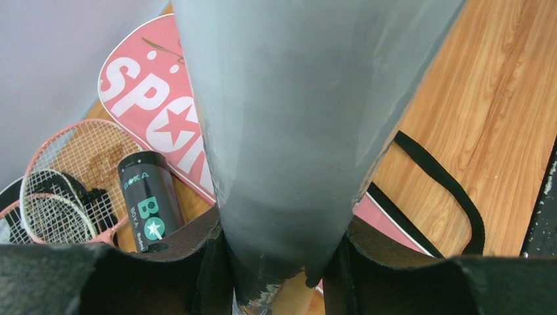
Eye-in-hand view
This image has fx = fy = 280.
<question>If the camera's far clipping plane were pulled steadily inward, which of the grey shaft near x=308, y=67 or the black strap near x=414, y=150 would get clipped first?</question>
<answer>the black strap</answer>
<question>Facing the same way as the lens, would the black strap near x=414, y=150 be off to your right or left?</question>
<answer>right</answer>
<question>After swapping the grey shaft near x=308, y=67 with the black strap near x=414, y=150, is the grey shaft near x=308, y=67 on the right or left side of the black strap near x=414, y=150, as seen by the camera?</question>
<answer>right</answer>
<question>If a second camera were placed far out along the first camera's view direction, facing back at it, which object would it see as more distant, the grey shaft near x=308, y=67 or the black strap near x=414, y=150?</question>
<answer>the grey shaft</answer>
